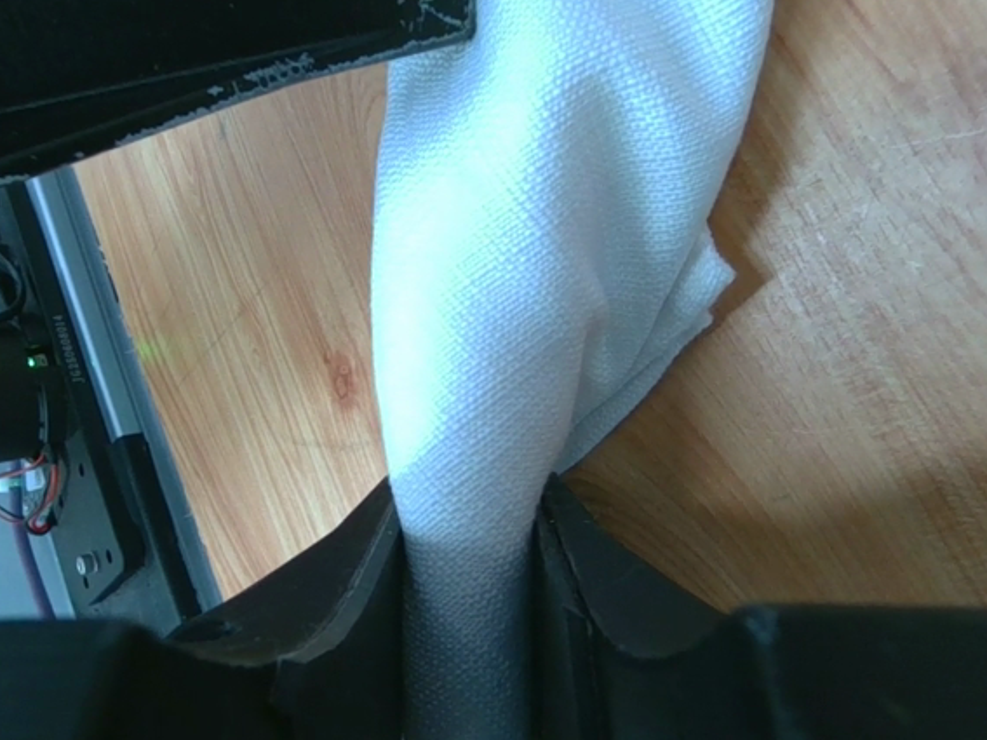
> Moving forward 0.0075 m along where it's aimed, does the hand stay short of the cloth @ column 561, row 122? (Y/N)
Y
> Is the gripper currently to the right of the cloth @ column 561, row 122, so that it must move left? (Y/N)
N
